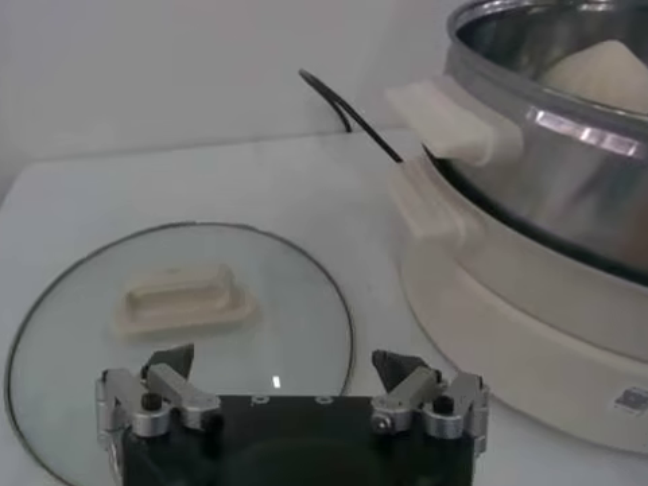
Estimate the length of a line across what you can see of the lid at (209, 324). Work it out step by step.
Real size ~ 28.1 cm
Edge pixels: (8, 412), (328, 273)
Apparent size = sqrt((328 - 8)**2 + (412 - 273)**2) = 349 px
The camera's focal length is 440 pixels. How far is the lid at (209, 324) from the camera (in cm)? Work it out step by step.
Distance from the camera = focal length * real size / apparent size = 440 * 28.1 / 349 = 35.4 cm
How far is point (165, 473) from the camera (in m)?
0.131
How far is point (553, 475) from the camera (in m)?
0.280
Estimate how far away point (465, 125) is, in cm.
22.3
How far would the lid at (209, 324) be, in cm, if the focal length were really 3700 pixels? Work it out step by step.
Distance from the camera = focal length * real size / apparent size = 3700 * 28.1 / 349 = 297.9 cm
